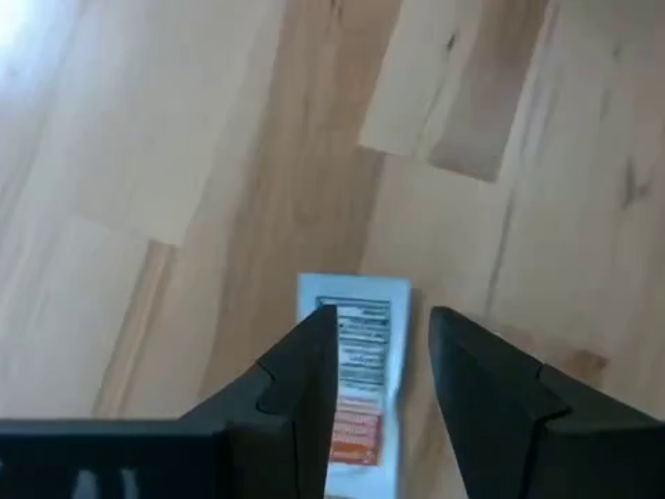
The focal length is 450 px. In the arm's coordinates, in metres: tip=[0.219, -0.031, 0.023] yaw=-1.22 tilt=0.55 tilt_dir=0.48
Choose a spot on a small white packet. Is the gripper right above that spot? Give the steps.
Small white packet: at (370, 298)
Where the gripper would land: (388, 333)
Offset right in the picture: about -0.005 m
Offset up in the picture: about 0.010 m
Picture right, in the arm's axes = (cos(yaw), sin(yaw)) = (cos(-1.22), sin(-1.22)) = (0.344, -0.939)
Picture up, in the arm's axes = (-sin(yaw), cos(yaw)) = (0.939, 0.344)
Move = offset right * picture right + offset up * picture up = -0.005 * (0.344, -0.939) + 0.010 * (0.939, 0.344) = (0.008, 0.008) m
New position = tip + move = (0.219, -0.031) + (0.008, 0.008) = (0.227, -0.023) m
Distance to move = sqrt(0.008^2 + 0.008^2) = 0.011 m
Lined up (within 0.02 m)? 0.011 < 0.02, so yes
